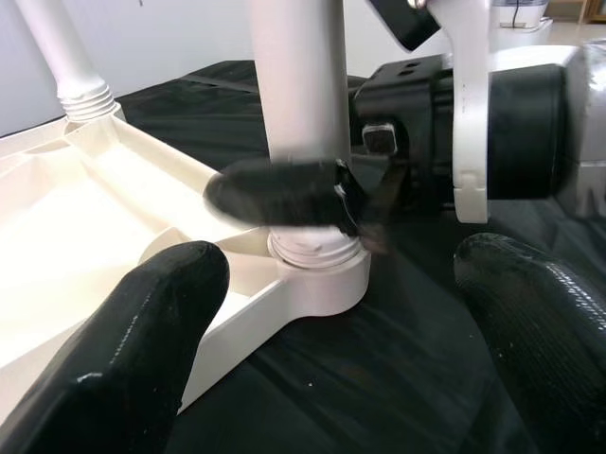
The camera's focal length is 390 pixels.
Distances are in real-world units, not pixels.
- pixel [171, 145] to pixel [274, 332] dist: 25 centimeters.
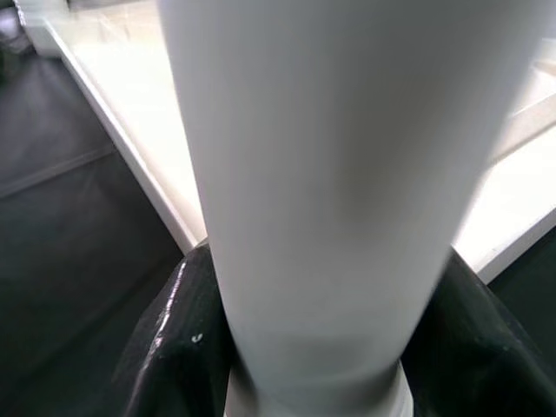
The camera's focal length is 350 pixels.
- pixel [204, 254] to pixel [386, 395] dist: 4 centimeters.
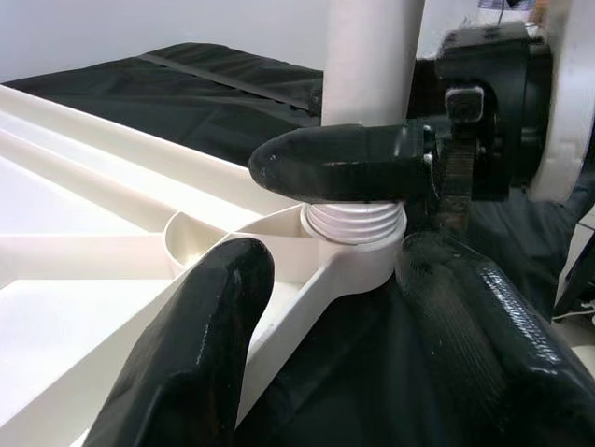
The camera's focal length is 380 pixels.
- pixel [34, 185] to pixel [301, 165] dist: 22 centimeters.
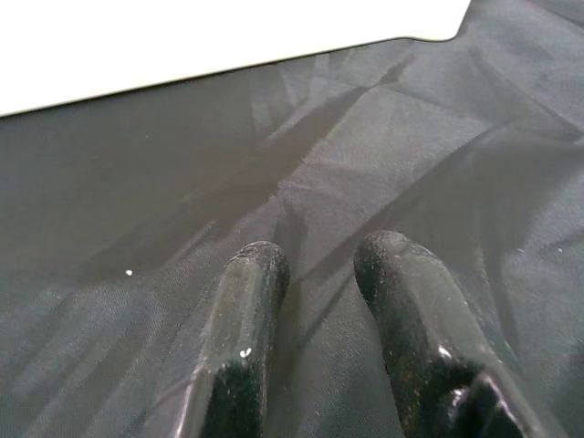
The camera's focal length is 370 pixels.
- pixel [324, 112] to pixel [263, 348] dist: 13 centimeters.
